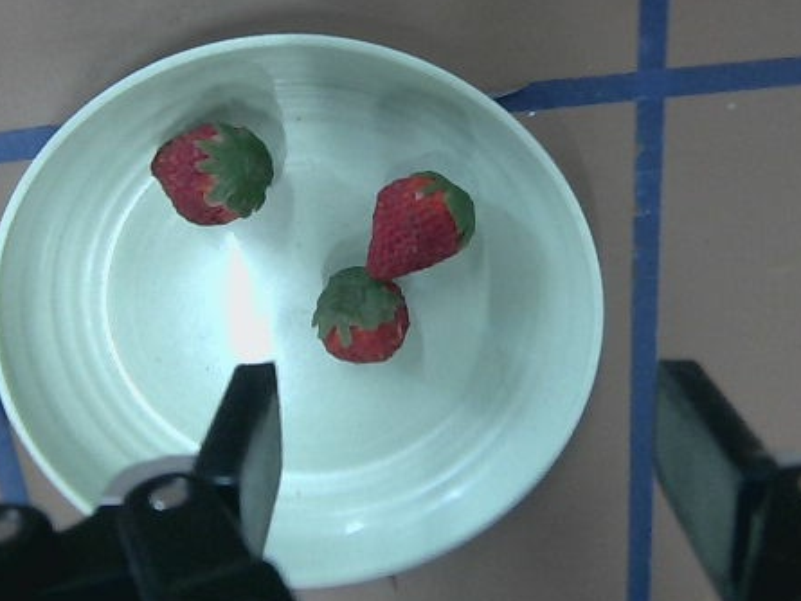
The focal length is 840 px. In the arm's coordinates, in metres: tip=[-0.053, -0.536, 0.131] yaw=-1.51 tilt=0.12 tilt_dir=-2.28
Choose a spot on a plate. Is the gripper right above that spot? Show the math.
Plate: at (414, 448)
Going straight down, the gripper lands at: (425, 228)
Offset right in the picture ~ -0.003 m
Offset up in the picture ~ -0.097 m
Picture right, in the arm's axes = (cos(yaw), sin(yaw)) = (cos(-1.51), sin(-1.51)) = (0.061, -0.998)
Picture up, in the arm's axes = (-sin(yaw), cos(yaw)) = (0.998, 0.061)
Move = offset right * picture right + offset up * picture up = -0.003 * (0.061, -0.998) + (-0.097) * (0.998, 0.061) = (-0.097, -0.003) m
New position = tip + move = (-0.053, -0.536) + (-0.097, -0.003) = (-0.150, -0.539) m
Distance to move = sqrt((-0.097)**2 + (-0.003)**2) = 0.097 m
Lined up (within 0.02 m)? 0.097 >= 0.02, so no
